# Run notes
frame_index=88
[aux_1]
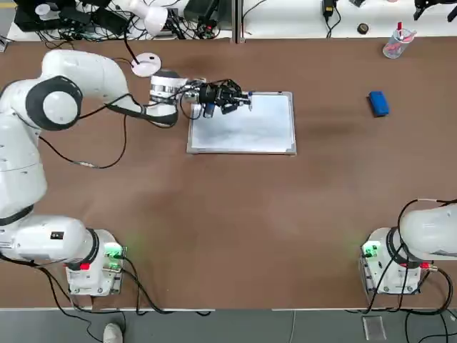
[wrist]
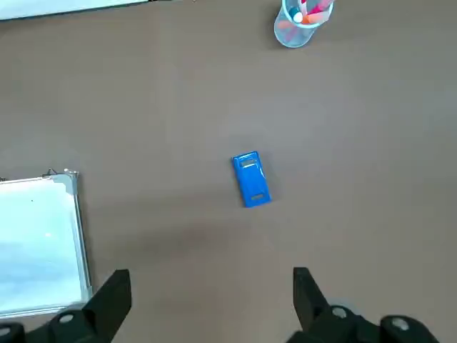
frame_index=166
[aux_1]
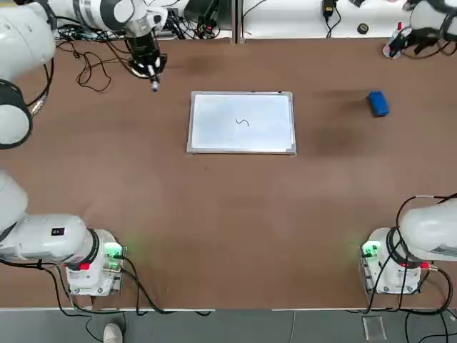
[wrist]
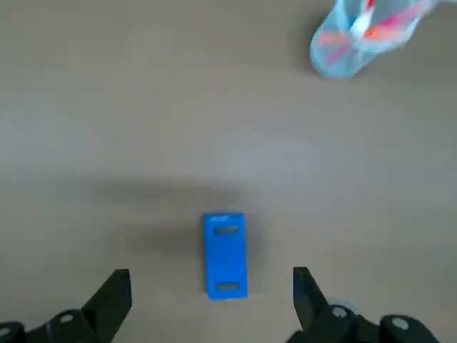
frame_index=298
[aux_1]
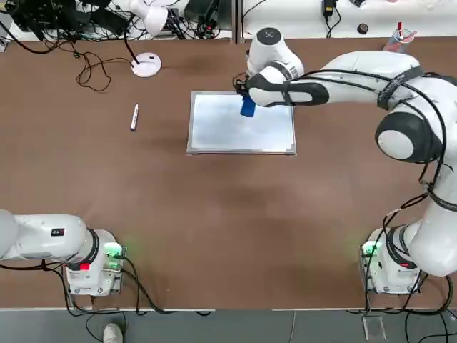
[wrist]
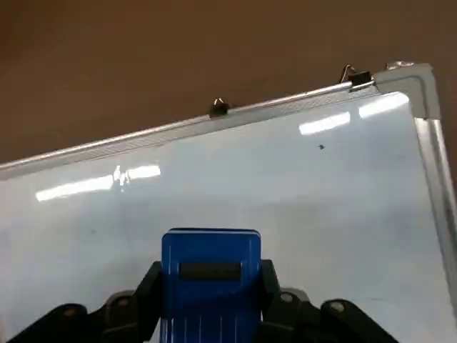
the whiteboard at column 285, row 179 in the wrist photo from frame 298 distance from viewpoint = 0.238 m
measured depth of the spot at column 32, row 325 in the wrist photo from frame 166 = 0.378 m
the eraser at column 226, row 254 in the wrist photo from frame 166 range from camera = 0.352 m
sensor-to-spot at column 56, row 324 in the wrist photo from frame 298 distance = 0.094 m
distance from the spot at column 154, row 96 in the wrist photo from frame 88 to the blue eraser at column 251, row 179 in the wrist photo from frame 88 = 0.266 m
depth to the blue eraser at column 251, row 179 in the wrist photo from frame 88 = 0.559 m
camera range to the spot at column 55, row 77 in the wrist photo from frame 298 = 0.269 m
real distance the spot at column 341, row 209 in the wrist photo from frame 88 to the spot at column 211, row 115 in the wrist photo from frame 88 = 0.344 m
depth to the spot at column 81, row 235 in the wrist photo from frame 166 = 0.380 m
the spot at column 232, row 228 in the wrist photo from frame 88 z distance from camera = 0.597 m
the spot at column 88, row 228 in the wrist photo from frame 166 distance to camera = 0.381 m
